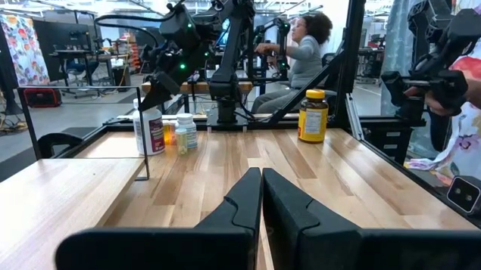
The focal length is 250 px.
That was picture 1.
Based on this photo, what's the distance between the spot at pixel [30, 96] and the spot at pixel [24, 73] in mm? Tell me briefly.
Estimated: 469 mm.
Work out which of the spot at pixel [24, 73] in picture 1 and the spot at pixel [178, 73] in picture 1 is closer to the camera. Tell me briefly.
The spot at pixel [178, 73] in picture 1 sits closer.
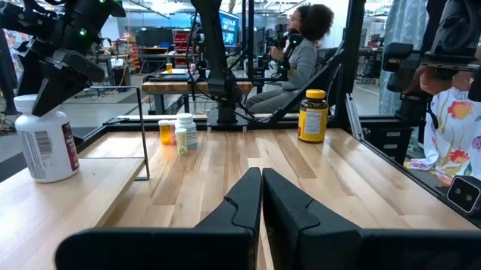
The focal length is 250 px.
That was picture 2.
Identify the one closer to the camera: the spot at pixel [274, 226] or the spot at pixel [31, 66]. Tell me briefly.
Looks like the spot at pixel [274, 226].
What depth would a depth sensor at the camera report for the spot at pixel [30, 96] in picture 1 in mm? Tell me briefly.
About 4241 mm.
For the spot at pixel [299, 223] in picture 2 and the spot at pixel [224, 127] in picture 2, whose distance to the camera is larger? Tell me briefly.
That's the spot at pixel [224, 127] in picture 2.
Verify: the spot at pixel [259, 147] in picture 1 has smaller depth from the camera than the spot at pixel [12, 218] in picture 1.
nope
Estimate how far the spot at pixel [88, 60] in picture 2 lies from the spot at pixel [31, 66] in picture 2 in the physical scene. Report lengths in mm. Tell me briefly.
Close to 81 mm.
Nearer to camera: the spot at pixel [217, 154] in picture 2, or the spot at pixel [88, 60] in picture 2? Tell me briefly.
The closer one is the spot at pixel [88, 60] in picture 2.
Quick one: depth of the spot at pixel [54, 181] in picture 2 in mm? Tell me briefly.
Looks like 383 mm.
